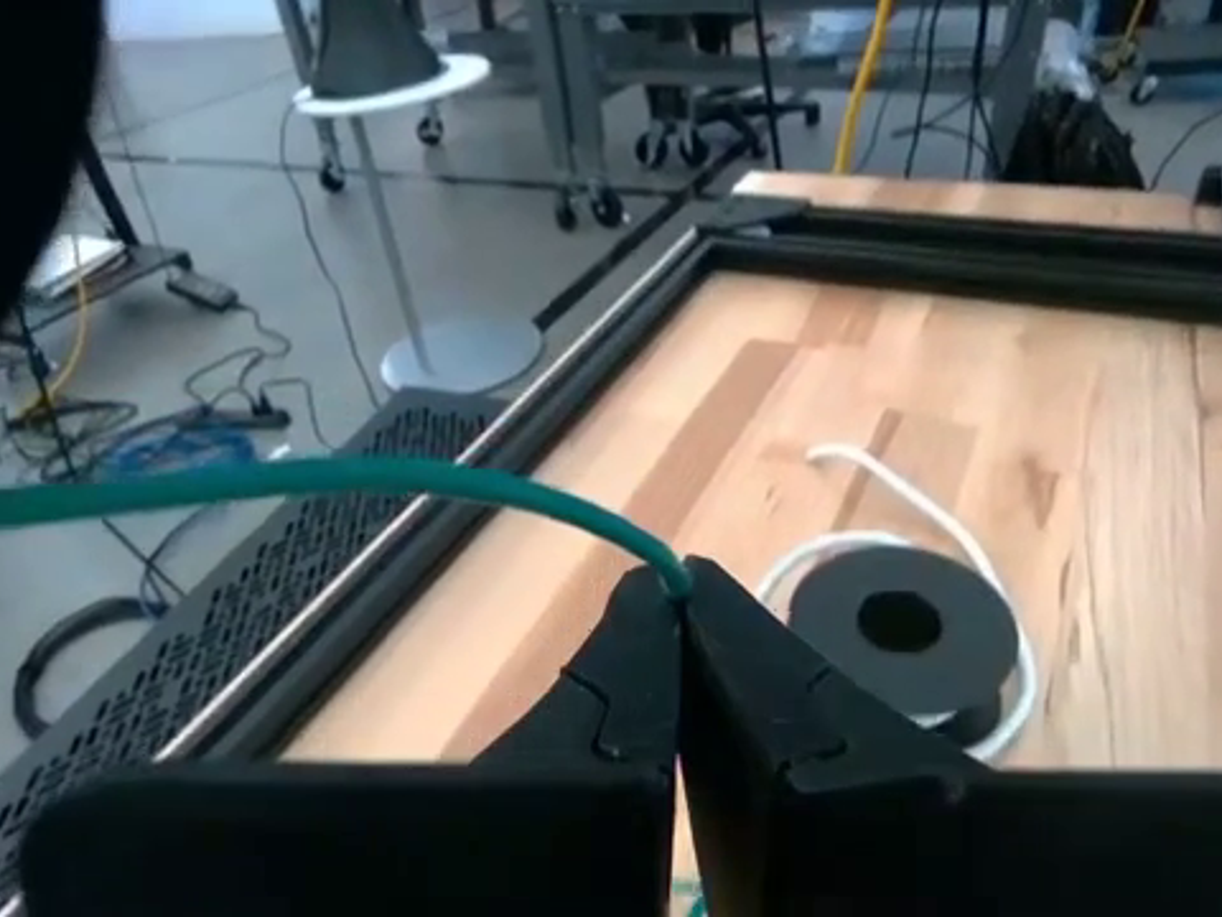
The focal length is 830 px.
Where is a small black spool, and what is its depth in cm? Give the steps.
Position in the image: (899, 612)
Opposite edges: (811, 572), (1003, 678)
Span in the image = √((1003 - 811)² + (678 - 572)²) = 219 px
True span ≈ 6.5 cm
Depth = focal length × true span / span in the image = 830 × 6.5 / 219 = 24.6 cm
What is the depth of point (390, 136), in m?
3.554
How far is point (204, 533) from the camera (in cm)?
160.9
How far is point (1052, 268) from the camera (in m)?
0.448
